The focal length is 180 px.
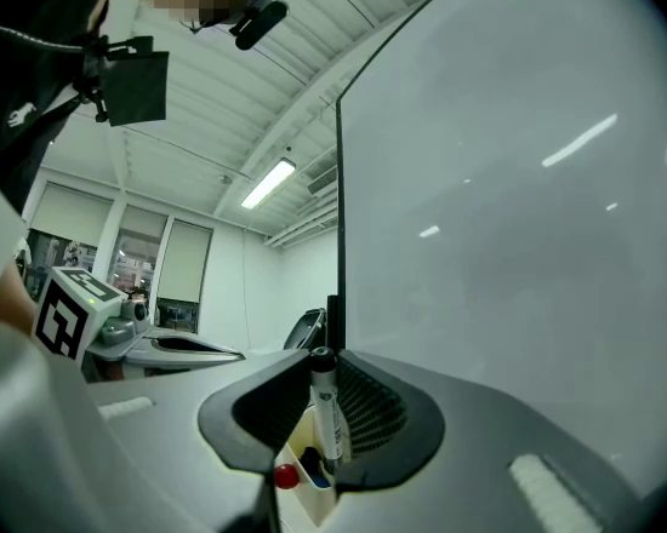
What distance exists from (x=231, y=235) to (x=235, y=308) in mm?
1355

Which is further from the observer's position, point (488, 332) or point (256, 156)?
point (256, 156)

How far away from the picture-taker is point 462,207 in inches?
6.04

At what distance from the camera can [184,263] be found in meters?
2.55

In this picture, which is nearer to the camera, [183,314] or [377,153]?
[377,153]

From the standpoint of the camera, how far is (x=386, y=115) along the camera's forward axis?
251 mm

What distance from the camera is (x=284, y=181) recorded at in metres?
2.00

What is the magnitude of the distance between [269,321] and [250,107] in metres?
3.41

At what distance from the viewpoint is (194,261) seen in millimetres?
2666

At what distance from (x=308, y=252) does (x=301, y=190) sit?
3.589 feet

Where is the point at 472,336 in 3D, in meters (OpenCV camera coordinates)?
(0.121, 0.061, 0.134)

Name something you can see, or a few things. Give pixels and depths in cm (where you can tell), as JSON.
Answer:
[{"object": "holder", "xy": [306, 487]}, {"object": "white marker", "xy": [324, 422], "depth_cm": 11.5}]

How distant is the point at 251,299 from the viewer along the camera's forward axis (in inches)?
128.14

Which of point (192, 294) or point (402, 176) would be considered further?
point (192, 294)

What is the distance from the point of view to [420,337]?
17.7cm

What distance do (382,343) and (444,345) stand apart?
0.08 metres

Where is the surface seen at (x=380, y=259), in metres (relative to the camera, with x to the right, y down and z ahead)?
(0.062, -0.009, 0.241)

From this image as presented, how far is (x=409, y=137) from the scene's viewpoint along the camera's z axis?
211 millimetres
